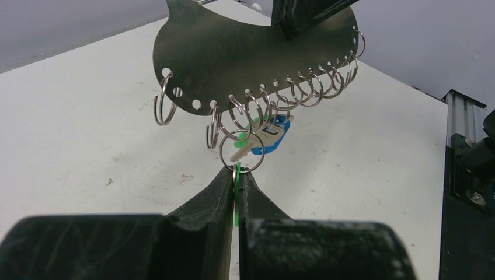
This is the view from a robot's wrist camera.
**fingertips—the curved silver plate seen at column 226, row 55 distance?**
~7 cm

